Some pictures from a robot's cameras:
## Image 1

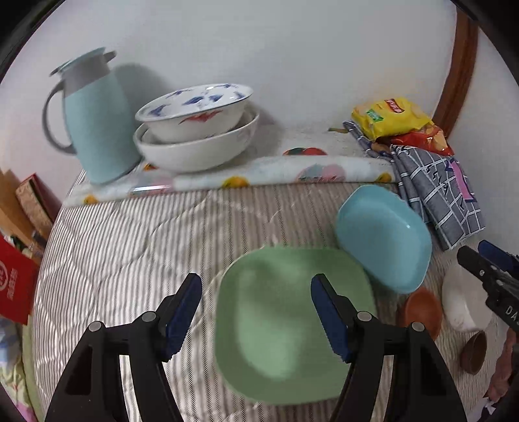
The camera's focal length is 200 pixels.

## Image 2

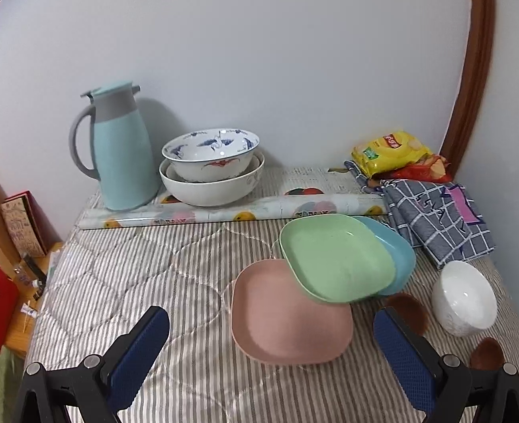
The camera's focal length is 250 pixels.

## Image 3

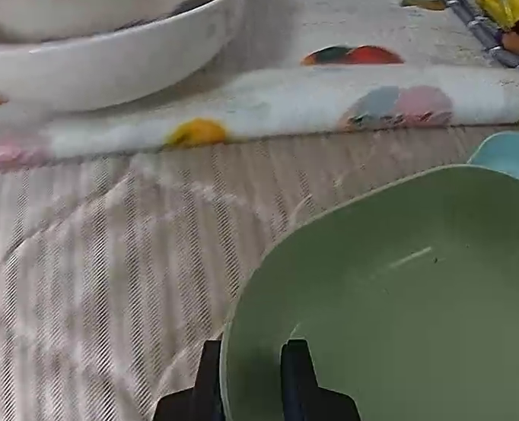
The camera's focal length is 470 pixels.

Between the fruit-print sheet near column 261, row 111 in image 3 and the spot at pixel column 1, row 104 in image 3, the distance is 0.172 metres.
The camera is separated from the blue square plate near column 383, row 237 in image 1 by 0.228 metres.
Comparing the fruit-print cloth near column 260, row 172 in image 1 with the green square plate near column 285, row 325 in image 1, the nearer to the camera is the green square plate.
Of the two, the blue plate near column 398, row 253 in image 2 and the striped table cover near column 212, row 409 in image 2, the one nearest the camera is the striped table cover.
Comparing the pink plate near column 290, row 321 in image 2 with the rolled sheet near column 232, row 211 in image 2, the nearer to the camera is the pink plate.
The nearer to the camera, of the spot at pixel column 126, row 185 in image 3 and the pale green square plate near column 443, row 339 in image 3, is the pale green square plate near column 443, row 339 in image 3.
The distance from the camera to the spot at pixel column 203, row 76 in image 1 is 0.287 metres.
